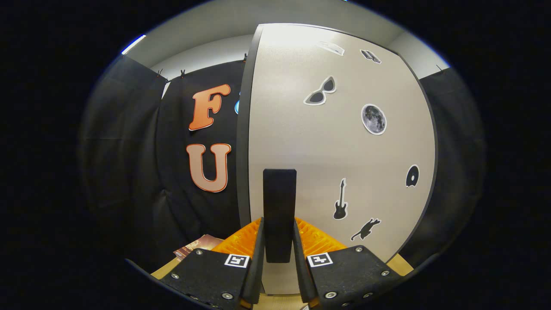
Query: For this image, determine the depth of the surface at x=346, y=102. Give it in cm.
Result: Roughly 15.5 cm
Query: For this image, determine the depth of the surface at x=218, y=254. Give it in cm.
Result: Roughly 6.5 cm
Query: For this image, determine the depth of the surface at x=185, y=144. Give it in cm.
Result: Roughly 70.3 cm
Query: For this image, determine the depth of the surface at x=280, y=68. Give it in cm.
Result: Roughly 15.7 cm
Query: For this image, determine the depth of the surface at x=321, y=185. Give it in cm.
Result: Roughly 16.3 cm
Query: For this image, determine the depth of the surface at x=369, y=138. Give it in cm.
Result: Roughly 15.7 cm
